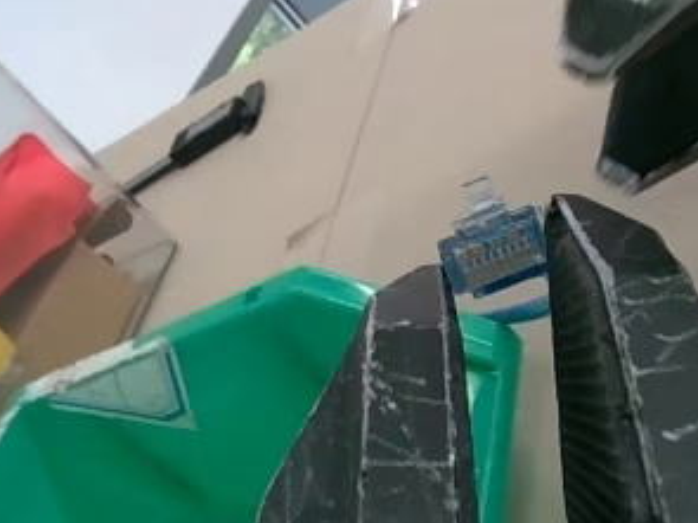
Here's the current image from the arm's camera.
viewer distance to pixel column 559, row 252 = 9.1 cm
viewer distance to pixel column 211, row 403 = 28.2 cm
viewer distance to pixel column 69, row 403 = 30.3 cm
viewer distance to pixel column 22, row 235 = 47.8 cm
viewer distance to pixel column 29, row 202 = 48.6 cm
viewer distance to pixel column 192, row 462 = 30.1 cm
